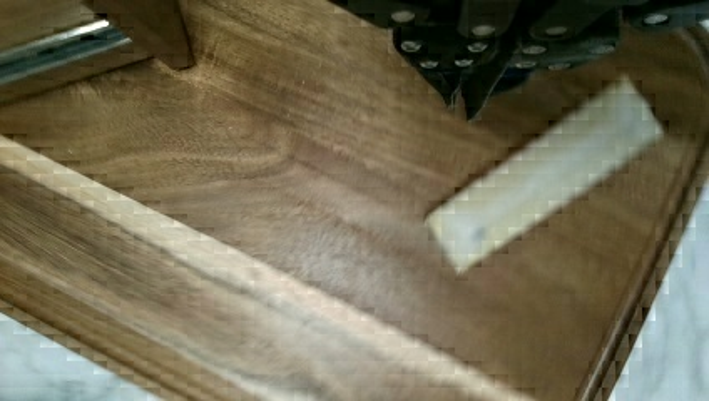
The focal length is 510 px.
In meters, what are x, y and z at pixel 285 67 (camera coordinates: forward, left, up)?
(0.295, 0.044, 0.073)

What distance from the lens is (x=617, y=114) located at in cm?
25.9

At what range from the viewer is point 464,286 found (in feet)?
0.936

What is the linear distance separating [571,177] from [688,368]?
130 millimetres

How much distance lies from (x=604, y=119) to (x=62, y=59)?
267 millimetres

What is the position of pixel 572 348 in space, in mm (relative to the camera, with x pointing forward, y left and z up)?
(281, -114, -83)

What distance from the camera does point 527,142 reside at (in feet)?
0.945

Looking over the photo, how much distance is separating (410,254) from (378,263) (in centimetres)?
1.8

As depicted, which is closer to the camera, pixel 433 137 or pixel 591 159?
pixel 591 159

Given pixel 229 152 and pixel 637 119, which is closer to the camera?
pixel 637 119

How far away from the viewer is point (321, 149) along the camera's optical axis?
292mm

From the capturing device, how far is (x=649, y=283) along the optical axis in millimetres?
281

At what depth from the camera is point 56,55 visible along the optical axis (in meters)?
0.246

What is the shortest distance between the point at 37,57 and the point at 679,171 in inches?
13.13

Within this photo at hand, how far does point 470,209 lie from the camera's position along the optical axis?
0.845ft

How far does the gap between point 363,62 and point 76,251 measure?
19.5 cm

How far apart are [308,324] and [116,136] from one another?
154 mm

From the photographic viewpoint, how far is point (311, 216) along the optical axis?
29.1 cm

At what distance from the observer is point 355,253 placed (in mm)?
288

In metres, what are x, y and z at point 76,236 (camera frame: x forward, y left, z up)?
(0.294, 0.163, -0.024)
